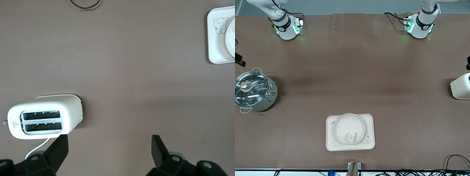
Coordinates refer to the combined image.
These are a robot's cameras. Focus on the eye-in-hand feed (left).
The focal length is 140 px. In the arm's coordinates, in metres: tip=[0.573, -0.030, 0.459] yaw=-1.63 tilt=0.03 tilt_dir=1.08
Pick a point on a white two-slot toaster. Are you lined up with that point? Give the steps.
White two-slot toaster: at (45, 117)
Spot straight below the gripper: (119, 96)
Error right in the image ≈ -0.264 m
Error up in the image ≈ -0.058 m
Image right, in the arm's axes = (cos(yaw), sin(yaw)) = (cos(-1.63), sin(-1.63)) = (-0.059, -0.998)
Image up, in the arm's axes = (-sin(yaw), cos(yaw)) = (0.998, -0.059)
Move = error right * image right + error up * image up = -0.264 * (-0.059, -0.998) + (-0.058) * (0.998, -0.059) = (-0.042, 0.267) m
Target = tip + move = (0.573, -0.030) + (-0.042, 0.267) = (0.531, 0.237) m
Distance to move = sqrt((-0.042)^2 + 0.267^2) = 0.270 m
Lined up (within 0.02 m)? 0.270 >= 0.02, so no
